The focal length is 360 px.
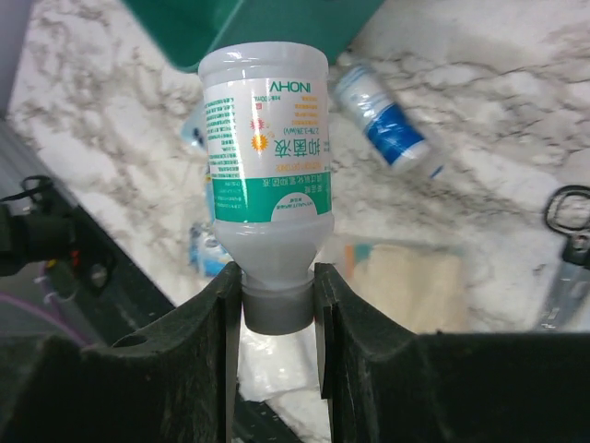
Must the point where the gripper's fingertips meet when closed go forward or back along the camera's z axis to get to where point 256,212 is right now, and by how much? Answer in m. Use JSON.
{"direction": "back", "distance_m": 0.033}

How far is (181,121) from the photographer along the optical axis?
389 mm

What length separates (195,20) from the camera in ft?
1.093

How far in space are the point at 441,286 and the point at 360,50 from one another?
192 millimetres

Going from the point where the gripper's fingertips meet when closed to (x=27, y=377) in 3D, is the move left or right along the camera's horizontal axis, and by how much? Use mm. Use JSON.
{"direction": "left", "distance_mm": 17}

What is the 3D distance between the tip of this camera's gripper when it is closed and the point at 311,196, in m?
0.042

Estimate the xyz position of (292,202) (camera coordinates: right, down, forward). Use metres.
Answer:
(-0.001, -0.007, 0.117)

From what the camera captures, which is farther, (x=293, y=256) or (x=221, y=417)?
(x=293, y=256)

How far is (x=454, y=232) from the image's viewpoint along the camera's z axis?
0.263m

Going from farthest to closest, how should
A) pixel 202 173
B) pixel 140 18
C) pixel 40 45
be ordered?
pixel 40 45, pixel 202 173, pixel 140 18

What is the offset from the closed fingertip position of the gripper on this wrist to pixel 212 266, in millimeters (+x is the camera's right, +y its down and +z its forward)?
(-76, 24, 208)

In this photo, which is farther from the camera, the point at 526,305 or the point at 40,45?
the point at 40,45

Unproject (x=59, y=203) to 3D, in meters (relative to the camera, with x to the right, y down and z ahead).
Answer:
(-0.333, -0.028, 0.504)

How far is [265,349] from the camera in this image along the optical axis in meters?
0.331

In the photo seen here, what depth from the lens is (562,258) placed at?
23.0 centimetres

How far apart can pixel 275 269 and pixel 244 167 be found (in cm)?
3.6

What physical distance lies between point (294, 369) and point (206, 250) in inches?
5.48

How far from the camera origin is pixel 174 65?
214 millimetres

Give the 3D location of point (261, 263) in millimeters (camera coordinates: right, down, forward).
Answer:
(-12, 14, 123)

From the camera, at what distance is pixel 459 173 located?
10.20 inches

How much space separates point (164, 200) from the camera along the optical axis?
16.08 inches

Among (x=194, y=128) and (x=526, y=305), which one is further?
(x=194, y=128)

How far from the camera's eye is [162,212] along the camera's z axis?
41.1cm

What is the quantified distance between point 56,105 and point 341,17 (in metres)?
0.447

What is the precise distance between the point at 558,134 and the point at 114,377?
0.903ft

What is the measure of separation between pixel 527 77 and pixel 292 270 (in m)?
0.219

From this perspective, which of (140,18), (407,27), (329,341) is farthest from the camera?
(407,27)
